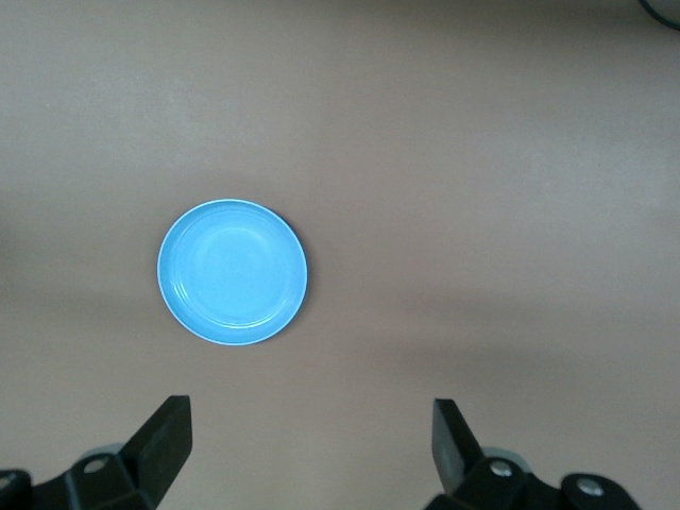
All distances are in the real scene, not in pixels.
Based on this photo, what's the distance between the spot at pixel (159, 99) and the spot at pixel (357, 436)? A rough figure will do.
543 mm
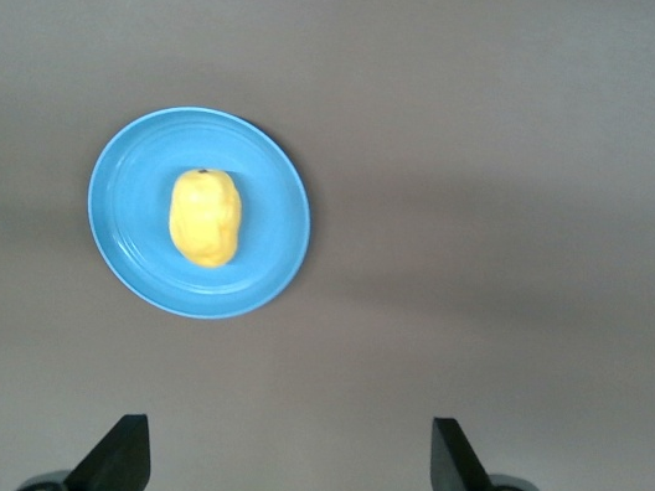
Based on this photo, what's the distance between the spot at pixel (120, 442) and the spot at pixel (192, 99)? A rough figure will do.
346 mm
